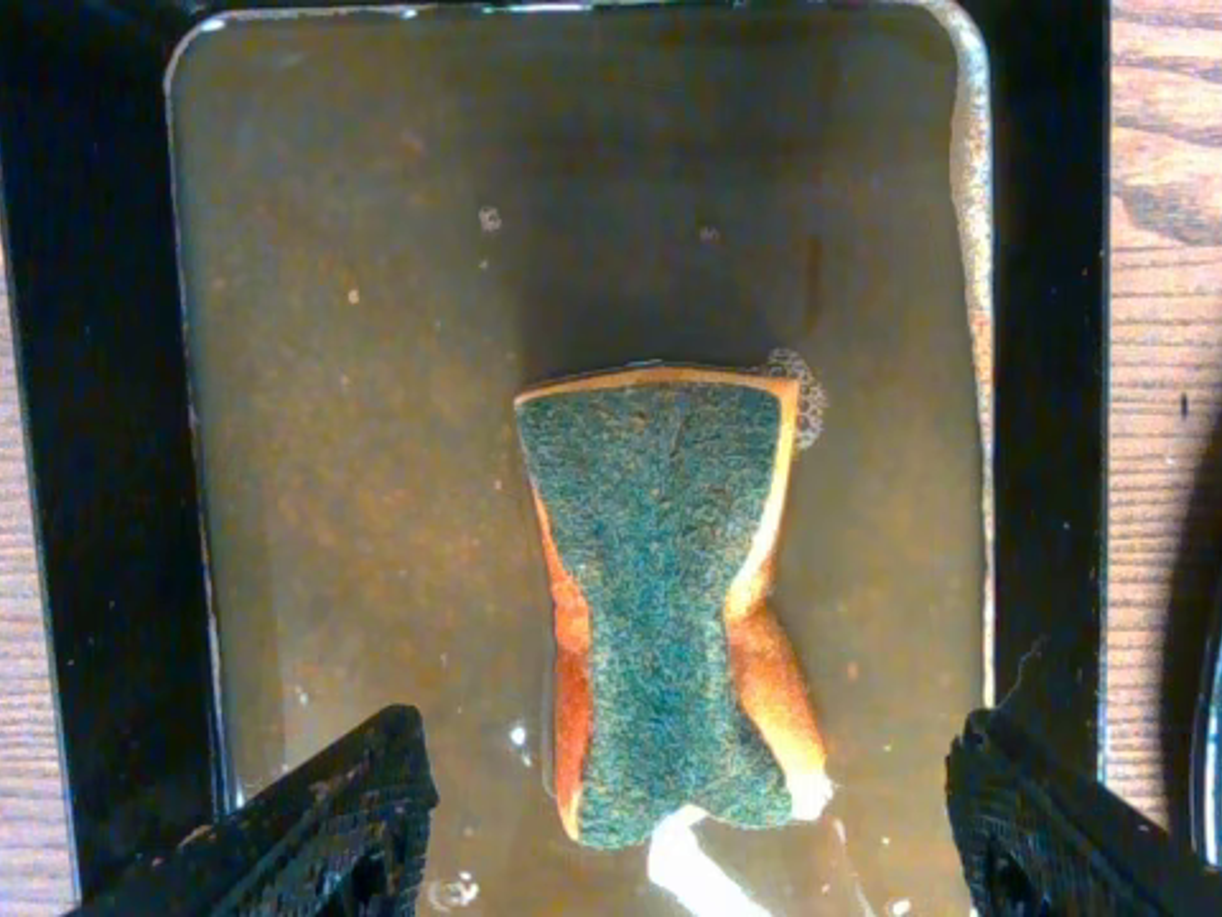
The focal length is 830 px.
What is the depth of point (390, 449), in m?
0.178
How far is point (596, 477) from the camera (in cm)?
15.0
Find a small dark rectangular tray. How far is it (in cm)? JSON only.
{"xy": [77, 54], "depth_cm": 14.7}
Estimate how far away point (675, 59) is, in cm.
17.1
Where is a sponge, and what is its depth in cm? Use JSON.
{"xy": [660, 444], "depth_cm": 15.0}
